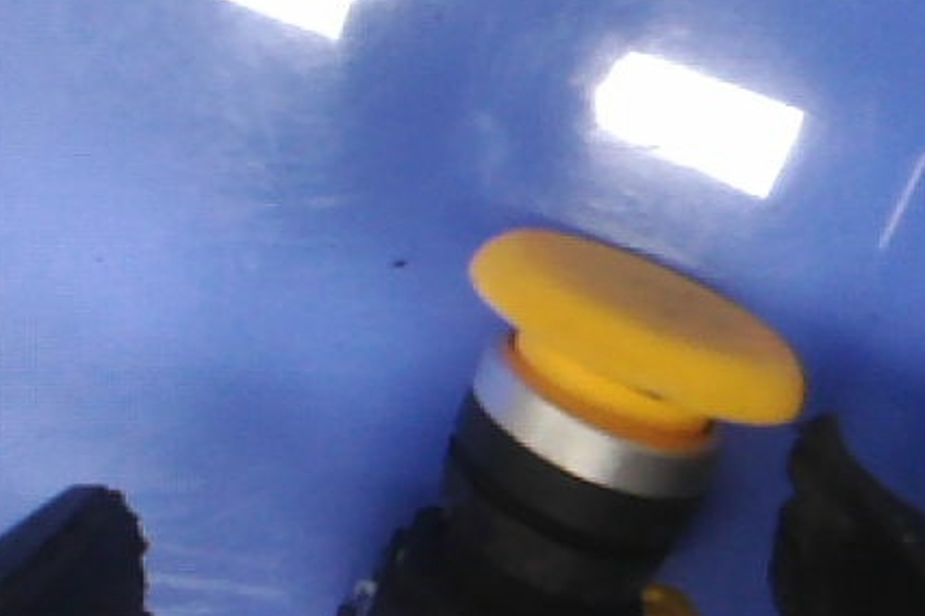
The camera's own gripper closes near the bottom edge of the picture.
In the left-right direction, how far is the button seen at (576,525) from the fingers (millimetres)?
Should be 13 mm right.
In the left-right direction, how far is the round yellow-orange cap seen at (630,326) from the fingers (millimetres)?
Should be 19 mm right.
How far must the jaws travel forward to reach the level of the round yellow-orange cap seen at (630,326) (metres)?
I'd say 0.008 m.
